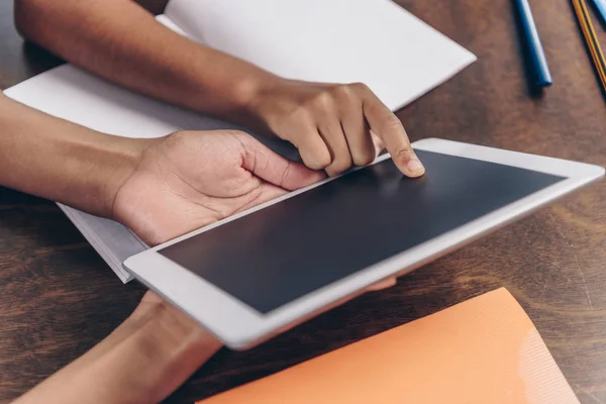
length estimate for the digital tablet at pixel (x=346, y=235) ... 8.9 in
